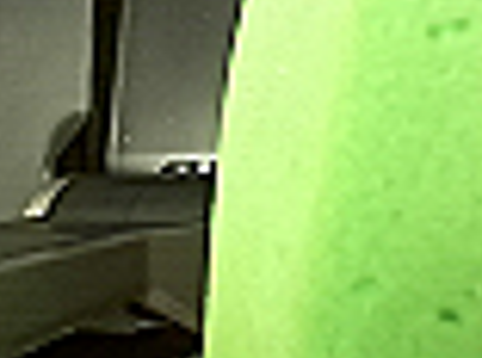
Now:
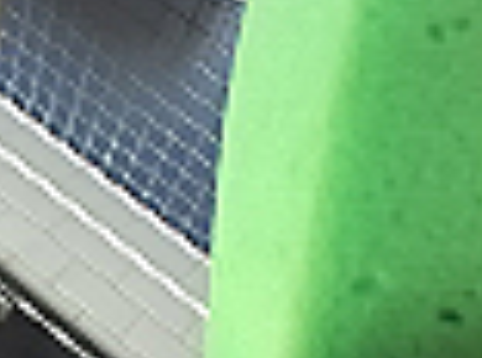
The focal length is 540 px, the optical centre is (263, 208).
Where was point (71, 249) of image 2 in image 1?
out of view
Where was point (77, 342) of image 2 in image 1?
out of view
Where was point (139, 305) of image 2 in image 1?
out of view
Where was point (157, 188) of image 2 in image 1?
out of view
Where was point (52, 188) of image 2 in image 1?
out of view
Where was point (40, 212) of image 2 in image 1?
out of view
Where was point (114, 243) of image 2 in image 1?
out of view
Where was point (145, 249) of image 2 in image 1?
out of view
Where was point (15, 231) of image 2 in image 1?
out of view
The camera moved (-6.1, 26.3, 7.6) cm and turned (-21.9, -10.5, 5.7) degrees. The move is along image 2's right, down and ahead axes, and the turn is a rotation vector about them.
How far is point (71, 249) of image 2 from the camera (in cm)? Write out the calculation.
Same point in image 1: out of view, so can't triangulate
Depth ≈ 101.5 cm
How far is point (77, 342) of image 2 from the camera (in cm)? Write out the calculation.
Same point in image 1: out of view, so can't triangulate
Depth ≈ 89.3 cm
